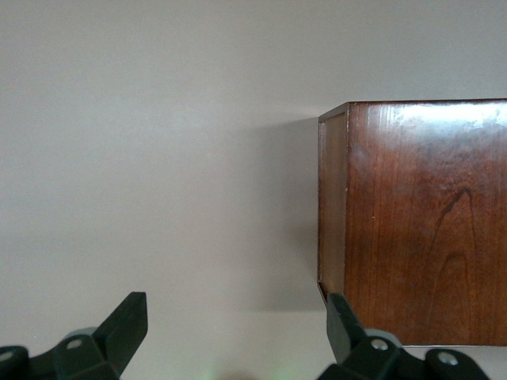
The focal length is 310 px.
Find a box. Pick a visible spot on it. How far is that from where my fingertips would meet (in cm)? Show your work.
Where the fingertips would meet: at (236, 309), depth ≈ 16.4 cm
Box: at (420, 222), depth ≈ 41.0 cm
Ahead = object depth - fingertip depth = 41.0 - 16.4 = 24.6 cm
Right of the fingertips ≈ 23.1 cm
Down from the fingertips ≈ -2.4 cm
Straight-line distance = √(ahead² + right² + down²) = √(24.6² + 23.1² + (-2.4)²) = 33.8 cm
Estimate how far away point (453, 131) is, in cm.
39.2
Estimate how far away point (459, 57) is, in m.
0.58
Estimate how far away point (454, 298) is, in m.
0.42
